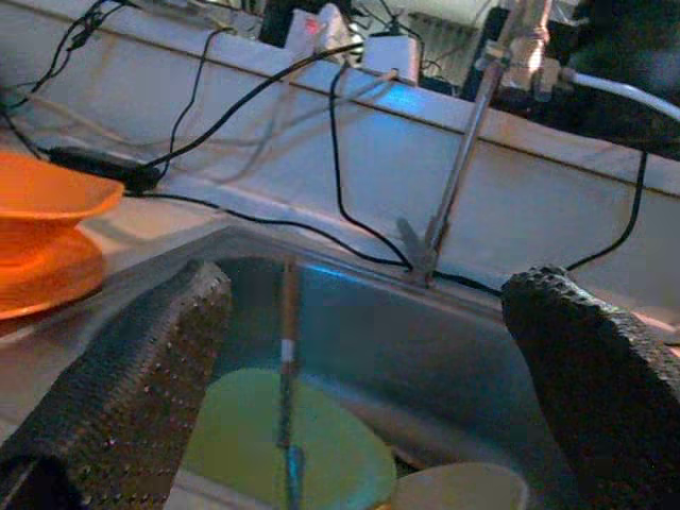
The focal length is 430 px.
### Tell me how far into the scene the thin stick-like utensil seen at <287, 361> sits, measured from the camera.
approximately 19.6 in

### What depth does the camera see the spot at <278, 198> at?
approximately 24.9 in

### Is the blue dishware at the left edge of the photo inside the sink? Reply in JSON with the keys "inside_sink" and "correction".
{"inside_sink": false, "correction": "The dishware at the left edge is orange, not blue, and it sits beside the sink."}

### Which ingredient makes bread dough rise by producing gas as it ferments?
Yeast

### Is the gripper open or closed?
The gripper is open, with a wide gap between its fingers.

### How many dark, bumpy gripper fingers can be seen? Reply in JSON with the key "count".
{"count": 2}

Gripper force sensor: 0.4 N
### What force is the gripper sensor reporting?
0.4 N

### Along the viewing direction, how far away is the spot at <101, 26>?
approximately 23.3 in

